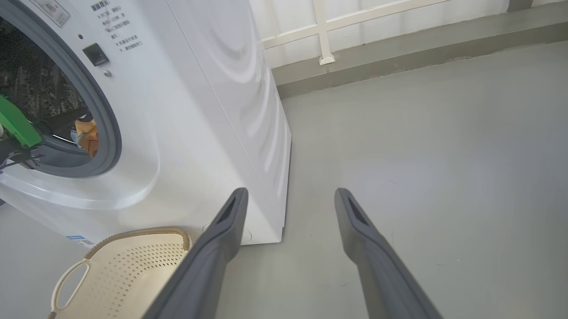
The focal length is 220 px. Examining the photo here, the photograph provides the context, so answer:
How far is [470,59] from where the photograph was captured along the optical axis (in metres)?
0.773

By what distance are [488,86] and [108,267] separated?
1132 millimetres

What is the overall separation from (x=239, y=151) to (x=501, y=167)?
52.9cm

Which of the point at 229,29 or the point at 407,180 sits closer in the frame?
the point at 229,29

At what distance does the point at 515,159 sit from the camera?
43.4cm

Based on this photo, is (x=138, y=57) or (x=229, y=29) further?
(x=229, y=29)

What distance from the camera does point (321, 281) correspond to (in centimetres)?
38.7

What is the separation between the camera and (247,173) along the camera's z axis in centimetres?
35.6

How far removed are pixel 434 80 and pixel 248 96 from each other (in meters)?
0.704

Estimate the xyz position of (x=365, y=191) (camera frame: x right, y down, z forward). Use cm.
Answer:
(18.8, 7.5, 50.1)

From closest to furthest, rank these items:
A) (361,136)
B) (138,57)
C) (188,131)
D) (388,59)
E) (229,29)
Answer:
(138,57)
(188,131)
(229,29)
(361,136)
(388,59)

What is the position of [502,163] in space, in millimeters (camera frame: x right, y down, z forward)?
(459, 8, 439)

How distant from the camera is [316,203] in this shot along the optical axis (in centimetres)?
52.3

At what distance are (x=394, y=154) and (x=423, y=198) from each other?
14.9cm

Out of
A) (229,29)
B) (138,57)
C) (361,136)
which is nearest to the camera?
(138,57)

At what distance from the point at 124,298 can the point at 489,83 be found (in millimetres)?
1158

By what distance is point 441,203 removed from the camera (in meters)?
0.423

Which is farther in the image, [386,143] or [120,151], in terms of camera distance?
[386,143]

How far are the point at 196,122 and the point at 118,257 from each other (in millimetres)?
452

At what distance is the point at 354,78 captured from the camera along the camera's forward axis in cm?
89.0

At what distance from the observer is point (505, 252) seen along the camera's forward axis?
32.6 centimetres

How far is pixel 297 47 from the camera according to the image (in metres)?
0.972

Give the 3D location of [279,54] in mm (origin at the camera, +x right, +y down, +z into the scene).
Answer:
(-17, -485, 997)
